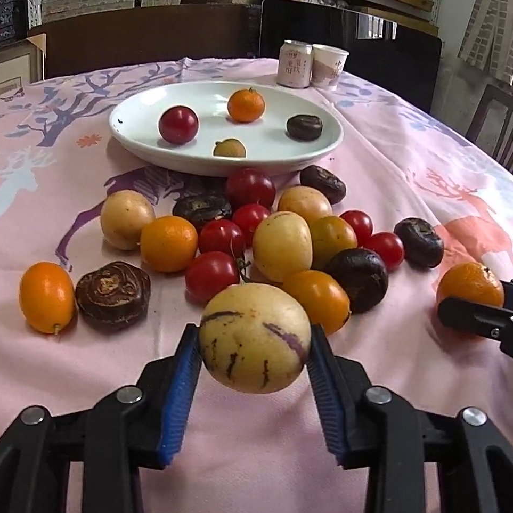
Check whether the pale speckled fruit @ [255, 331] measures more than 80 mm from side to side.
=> no
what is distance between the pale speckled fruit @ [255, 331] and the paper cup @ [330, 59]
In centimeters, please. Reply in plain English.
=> Going straight from the pale speckled fruit @ [255, 331] to the paper cup @ [330, 59] covers 60.0 cm.
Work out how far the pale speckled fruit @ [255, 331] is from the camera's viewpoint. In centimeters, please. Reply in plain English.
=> The pale speckled fruit @ [255, 331] is at a depth of 10.8 cm.
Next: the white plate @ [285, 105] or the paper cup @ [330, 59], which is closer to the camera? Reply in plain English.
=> Looking at the white plate @ [285, 105] and the paper cup @ [330, 59], what sits nearer the lens is the white plate.
